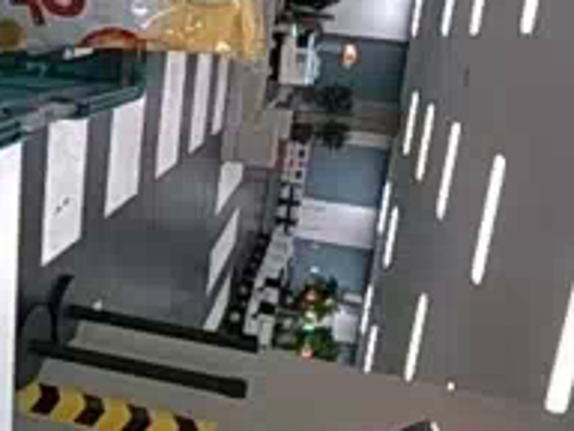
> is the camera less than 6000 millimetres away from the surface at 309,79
no
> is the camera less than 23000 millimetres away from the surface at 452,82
yes
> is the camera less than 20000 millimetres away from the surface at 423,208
yes
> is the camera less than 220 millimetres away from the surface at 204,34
no
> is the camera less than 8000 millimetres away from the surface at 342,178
no
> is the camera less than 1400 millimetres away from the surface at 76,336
no
